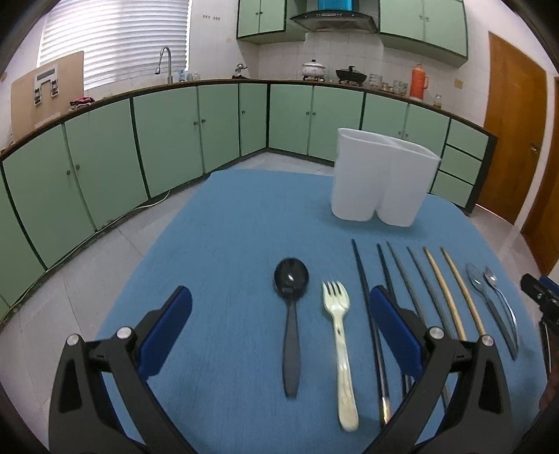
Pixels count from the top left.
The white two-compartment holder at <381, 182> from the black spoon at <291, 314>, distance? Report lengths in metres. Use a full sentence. A string stretched from the white two-compartment holder at <381, 182> to the black spoon at <291, 314> would measure 0.214 m.
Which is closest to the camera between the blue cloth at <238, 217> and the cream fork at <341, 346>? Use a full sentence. Of the blue cloth at <238, 217> and the cream fork at <341, 346>, the shallower in depth is the cream fork.
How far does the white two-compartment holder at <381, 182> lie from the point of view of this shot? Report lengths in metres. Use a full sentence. The camera is separated from the white two-compartment holder at <381, 182> by 0.270 m.
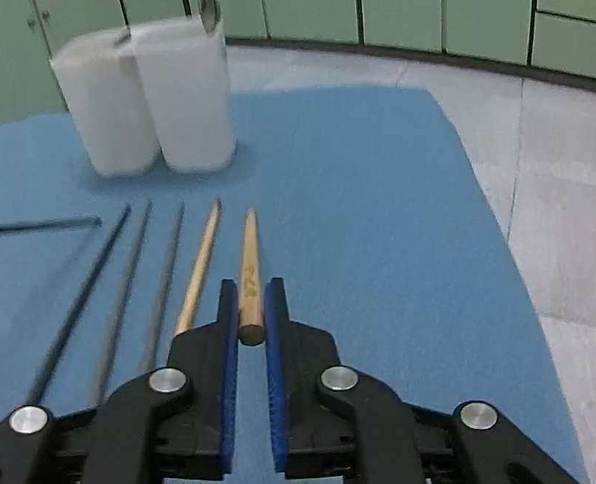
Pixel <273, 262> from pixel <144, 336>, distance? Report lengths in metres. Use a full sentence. A string stretched from pixel <273, 262> to pixel <144, 336> would measure 0.101 m.
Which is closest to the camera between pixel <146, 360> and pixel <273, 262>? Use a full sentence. Of pixel <146, 360> and pixel <273, 262>, the shallower in depth is pixel <146, 360>.
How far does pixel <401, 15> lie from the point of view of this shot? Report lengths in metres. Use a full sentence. The camera is separated from pixel <401, 15> by 1.657 m.
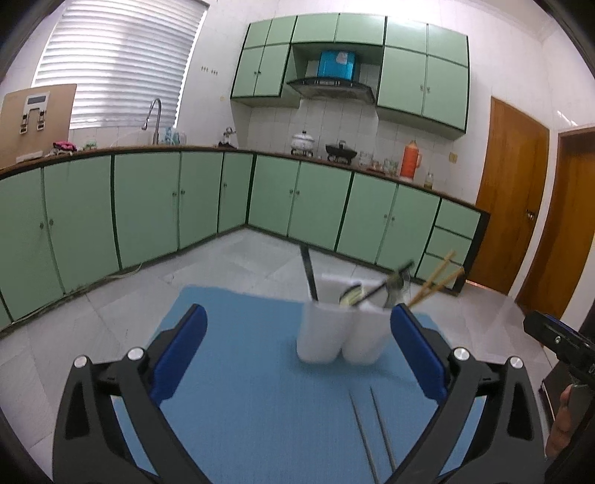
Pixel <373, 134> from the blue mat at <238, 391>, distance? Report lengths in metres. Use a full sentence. A string stretched from pixel <373, 134> to the blue mat at <238, 391> would measure 2.376 m.
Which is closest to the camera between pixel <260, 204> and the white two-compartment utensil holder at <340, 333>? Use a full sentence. Of pixel <260, 204> and the white two-compartment utensil holder at <340, 333>, the shallower in depth is the white two-compartment utensil holder at <340, 333>.
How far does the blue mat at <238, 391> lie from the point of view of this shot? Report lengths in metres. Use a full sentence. The camera is separated from the blue mat at <238, 391> by 0.255 m.
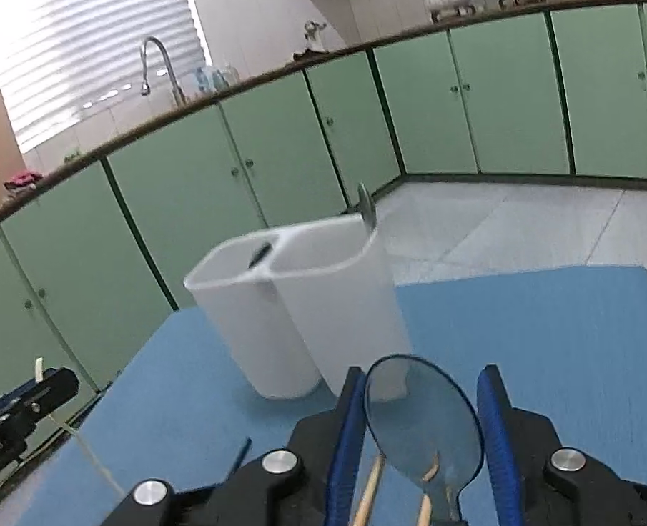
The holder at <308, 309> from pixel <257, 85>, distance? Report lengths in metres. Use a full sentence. A string stretched from the holder at <308, 309> to pixel <257, 85> would measure 1.594 m.
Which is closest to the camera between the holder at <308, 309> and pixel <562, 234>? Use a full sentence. Of the holder at <308, 309> and pixel <562, 234>, the shallower in depth is the holder at <308, 309>.
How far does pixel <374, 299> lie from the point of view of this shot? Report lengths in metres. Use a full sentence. The camera is separated from pixel <374, 299> by 0.283 m.
